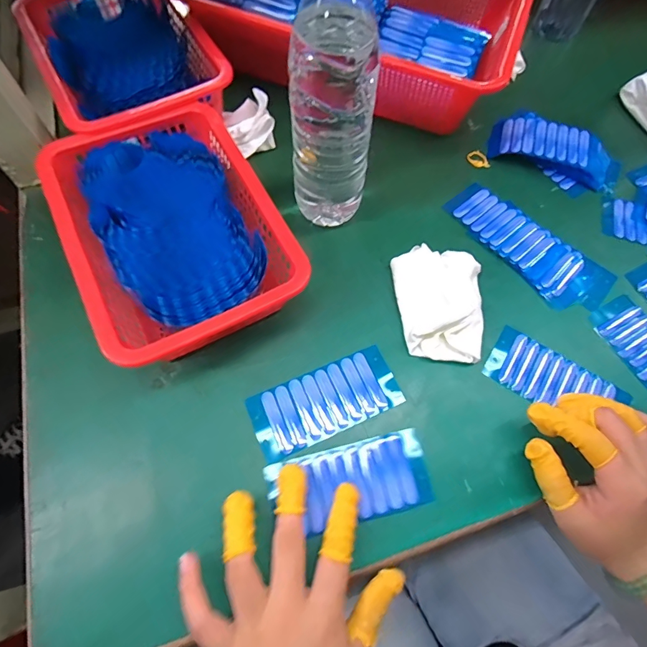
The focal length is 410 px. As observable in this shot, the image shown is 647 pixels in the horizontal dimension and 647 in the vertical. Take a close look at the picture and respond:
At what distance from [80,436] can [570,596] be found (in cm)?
48.3

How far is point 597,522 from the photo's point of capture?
283 millimetres

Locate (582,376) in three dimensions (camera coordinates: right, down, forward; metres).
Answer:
(0.225, 0.046, 0.352)

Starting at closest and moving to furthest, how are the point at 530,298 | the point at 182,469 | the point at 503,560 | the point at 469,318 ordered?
the point at 182,469, the point at 469,318, the point at 530,298, the point at 503,560

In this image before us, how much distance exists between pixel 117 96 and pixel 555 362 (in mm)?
490

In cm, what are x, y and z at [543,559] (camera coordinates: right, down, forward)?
(23.2, 24.8, 43.2)

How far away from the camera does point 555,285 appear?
1.248 feet

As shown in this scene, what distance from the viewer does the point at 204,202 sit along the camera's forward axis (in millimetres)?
348

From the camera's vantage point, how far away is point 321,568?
0.890 ft

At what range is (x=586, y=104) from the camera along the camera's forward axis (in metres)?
0.532

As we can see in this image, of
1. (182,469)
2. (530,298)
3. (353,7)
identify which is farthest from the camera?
(530,298)

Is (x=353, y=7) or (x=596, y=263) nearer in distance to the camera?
(x=353, y=7)

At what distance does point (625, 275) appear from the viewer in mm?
396

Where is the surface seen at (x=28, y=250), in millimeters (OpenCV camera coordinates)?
(-267, -67, 386)

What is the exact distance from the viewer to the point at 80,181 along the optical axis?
352 mm

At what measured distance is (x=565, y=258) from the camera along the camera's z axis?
0.396 m

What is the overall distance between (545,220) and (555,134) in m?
0.098

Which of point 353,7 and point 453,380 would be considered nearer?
point 353,7

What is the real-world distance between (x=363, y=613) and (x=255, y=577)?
7.3 centimetres

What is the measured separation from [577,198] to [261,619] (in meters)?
0.479

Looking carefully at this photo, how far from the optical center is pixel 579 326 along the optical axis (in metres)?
0.371

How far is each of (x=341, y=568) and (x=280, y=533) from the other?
0.149ft

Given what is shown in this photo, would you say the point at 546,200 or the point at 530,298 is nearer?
the point at 530,298
